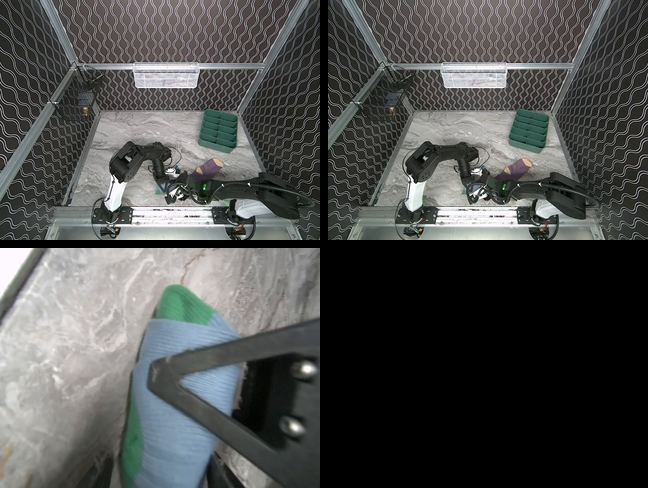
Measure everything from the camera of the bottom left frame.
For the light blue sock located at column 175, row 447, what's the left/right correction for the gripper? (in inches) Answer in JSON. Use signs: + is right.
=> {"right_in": 0.4}
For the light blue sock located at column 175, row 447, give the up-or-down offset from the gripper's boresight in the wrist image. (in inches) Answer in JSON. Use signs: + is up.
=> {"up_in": 0.8}
